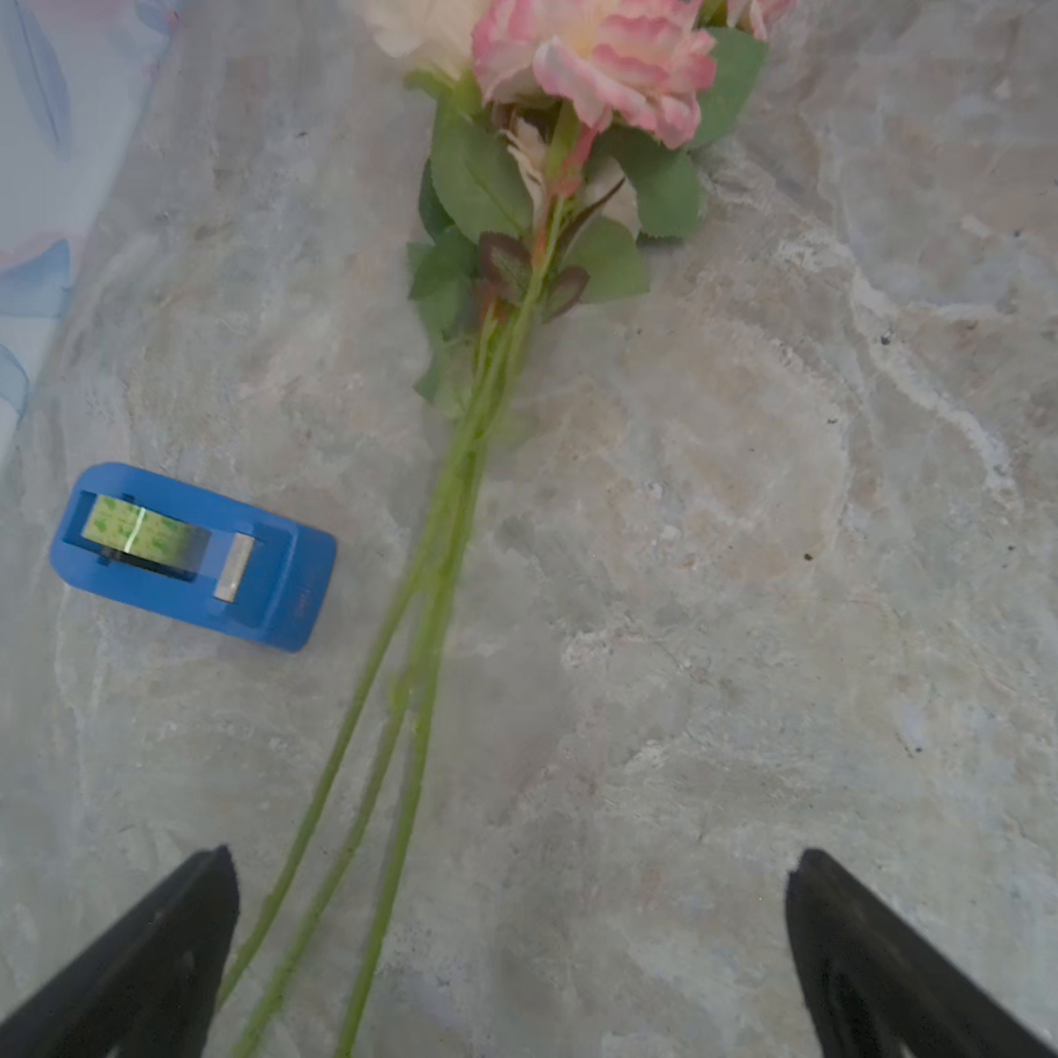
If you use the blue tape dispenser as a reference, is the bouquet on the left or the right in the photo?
right
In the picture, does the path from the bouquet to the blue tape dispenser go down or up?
down
